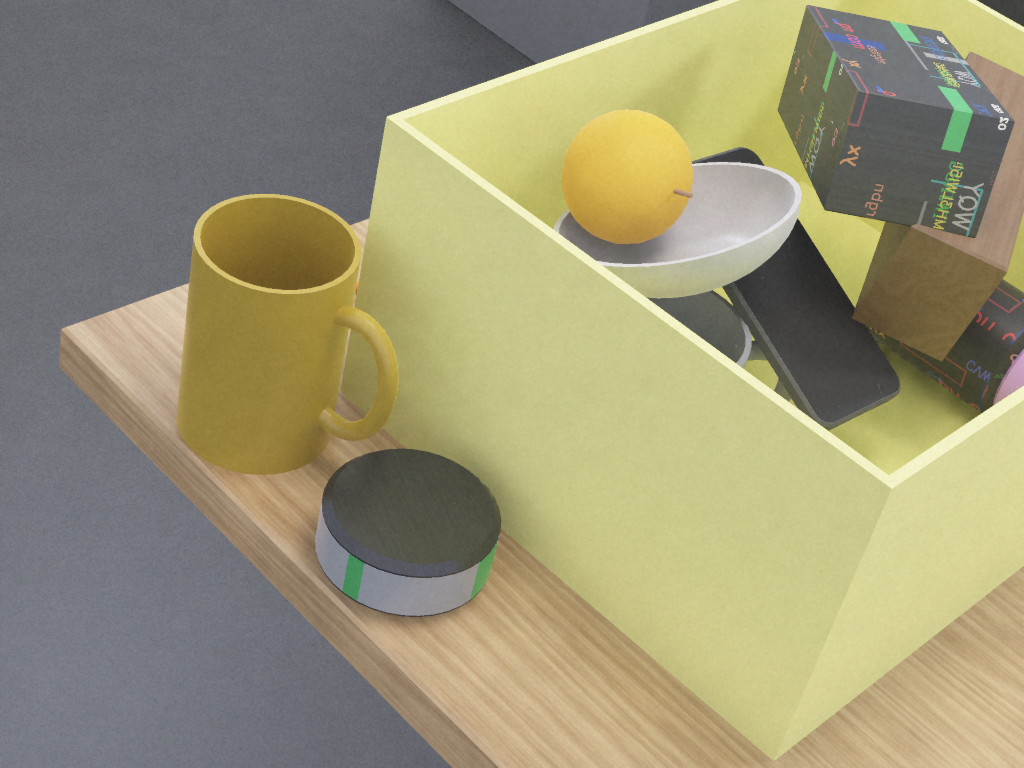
### When you look at this photo, can you tell me which of the two, the can seen at (407, 532) or point (775, 145), is positioned farther away from the camera that took it?
point (775, 145)

### distance camera the bowl seen at (703, 229)
[cm] Number only.
92.9

### How far does the bowl seen at (703, 229) sit from the mug seen at (274, 337)? [cm] Number only.
22.4

### In the actual world, the box seen at (892, 122) is how far from the can seen at (407, 532)? [cm] Number only.
30.3

### How far away does the box seen at (892, 122) sit from the point where this was shot? [cm] Number only.
89.2

### Pick the farther one: the mug seen at (274, 337) or point (128, 157).
point (128, 157)

